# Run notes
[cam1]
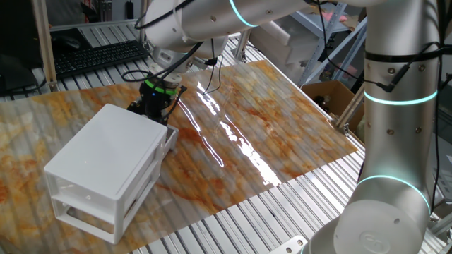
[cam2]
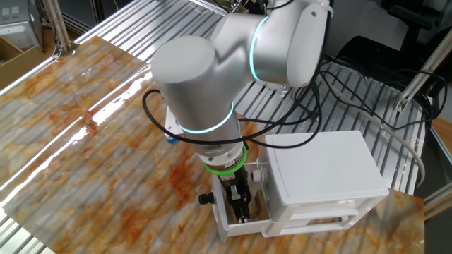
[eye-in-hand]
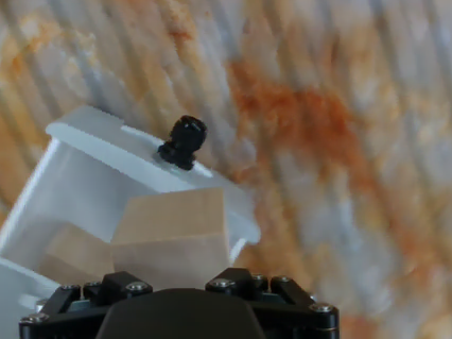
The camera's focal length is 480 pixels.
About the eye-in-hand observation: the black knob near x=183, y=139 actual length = 36 mm.
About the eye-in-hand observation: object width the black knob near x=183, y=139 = 24 mm.
